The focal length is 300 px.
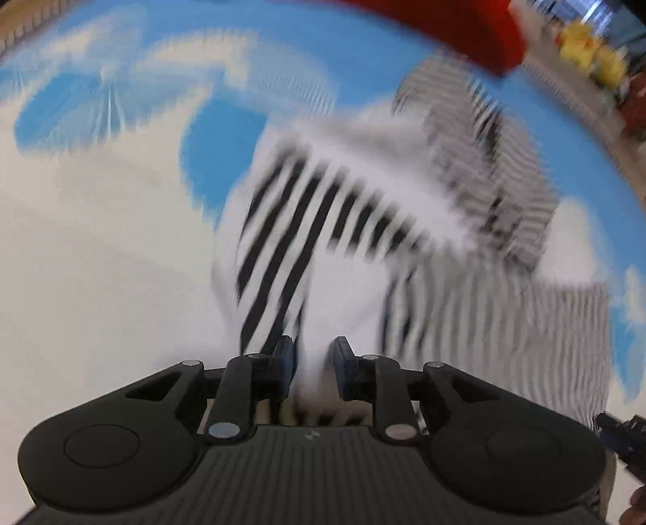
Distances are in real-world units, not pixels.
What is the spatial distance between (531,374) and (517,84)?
2.352ft

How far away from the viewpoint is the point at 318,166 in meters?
0.230

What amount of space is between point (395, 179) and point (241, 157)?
135 mm

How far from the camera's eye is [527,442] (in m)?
0.046

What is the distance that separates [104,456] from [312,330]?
0.485 ft

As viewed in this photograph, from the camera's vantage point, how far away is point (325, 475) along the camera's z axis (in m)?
0.047

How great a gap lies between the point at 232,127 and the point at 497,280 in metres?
0.281

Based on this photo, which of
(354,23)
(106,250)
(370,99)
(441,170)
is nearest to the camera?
(106,250)

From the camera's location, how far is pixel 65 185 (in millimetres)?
186

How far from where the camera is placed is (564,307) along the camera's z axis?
0.253 m

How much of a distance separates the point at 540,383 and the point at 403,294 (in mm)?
177

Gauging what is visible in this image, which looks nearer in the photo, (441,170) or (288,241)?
(288,241)

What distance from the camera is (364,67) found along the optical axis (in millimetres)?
341

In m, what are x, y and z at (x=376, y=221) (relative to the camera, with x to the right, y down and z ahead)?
(0.045, -0.036, 0.224)

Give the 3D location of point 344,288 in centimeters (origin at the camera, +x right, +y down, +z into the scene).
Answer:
(1.8, 1.3, 19.7)

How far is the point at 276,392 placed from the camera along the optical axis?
0.096 meters

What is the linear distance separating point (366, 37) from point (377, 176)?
0.344 m

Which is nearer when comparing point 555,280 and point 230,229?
point 230,229

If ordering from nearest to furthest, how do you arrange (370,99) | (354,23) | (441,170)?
(441,170) → (370,99) → (354,23)

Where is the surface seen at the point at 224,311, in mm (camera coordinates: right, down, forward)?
(-59, 27, 184)

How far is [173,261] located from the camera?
7.48 inches

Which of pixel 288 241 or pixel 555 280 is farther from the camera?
pixel 555 280

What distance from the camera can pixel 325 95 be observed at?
11.58 inches
